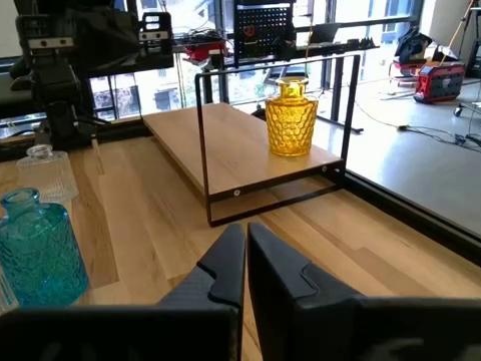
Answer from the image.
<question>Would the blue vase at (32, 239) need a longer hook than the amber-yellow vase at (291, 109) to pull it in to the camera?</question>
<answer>No</answer>
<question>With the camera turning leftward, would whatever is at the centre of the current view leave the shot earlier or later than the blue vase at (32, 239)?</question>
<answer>Earlier</answer>
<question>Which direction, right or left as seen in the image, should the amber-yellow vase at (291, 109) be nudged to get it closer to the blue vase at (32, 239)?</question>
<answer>Left</answer>
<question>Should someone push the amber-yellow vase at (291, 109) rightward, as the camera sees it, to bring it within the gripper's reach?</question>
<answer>No</answer>
